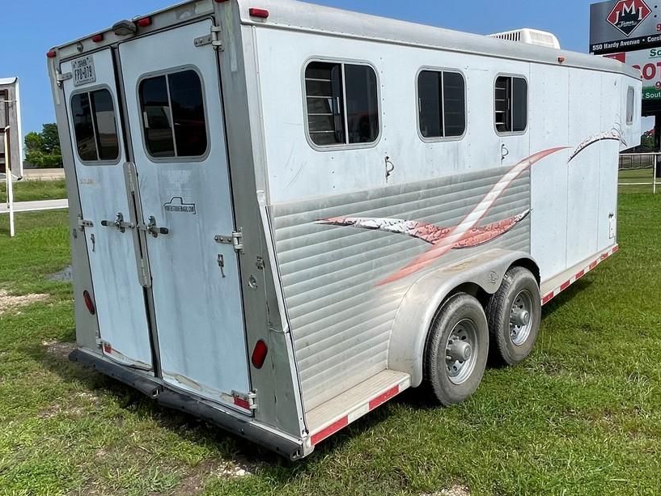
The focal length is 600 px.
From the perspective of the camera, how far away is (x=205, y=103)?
3397 mm

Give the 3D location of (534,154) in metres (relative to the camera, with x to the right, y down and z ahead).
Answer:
(1.93, -0.89, 5.60)

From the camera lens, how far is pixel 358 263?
149 inches

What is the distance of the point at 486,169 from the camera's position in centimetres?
495

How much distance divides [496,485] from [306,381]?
48.3 inches

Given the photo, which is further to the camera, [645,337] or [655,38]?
[655,38]

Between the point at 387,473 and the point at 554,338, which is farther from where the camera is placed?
the point at 554,338

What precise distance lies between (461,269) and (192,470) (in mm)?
2312

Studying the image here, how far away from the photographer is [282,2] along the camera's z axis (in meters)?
3.26

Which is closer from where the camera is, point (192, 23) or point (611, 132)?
point (192, 23)

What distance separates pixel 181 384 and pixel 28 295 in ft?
17.1

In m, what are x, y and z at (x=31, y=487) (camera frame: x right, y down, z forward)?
(-1.78, 1.43, 3.66)

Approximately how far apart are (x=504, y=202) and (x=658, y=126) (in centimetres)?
3325

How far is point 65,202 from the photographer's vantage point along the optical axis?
22639 mm

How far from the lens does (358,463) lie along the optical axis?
3.70 m

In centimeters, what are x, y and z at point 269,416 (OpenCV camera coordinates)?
(-35, 97, 348)

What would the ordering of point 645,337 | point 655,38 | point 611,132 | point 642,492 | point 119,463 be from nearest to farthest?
point 642,492
point 119,463
point 645,337
point 611,132
point 655,38

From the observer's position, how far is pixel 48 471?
12.6 ft

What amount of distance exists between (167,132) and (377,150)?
4.29 feet

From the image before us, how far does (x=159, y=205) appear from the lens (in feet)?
12.8

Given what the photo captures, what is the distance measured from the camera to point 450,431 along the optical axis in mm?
3972

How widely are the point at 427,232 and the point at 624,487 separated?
203 cm

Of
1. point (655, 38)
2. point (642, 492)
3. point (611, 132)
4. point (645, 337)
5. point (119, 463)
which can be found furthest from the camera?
point (655, 38)
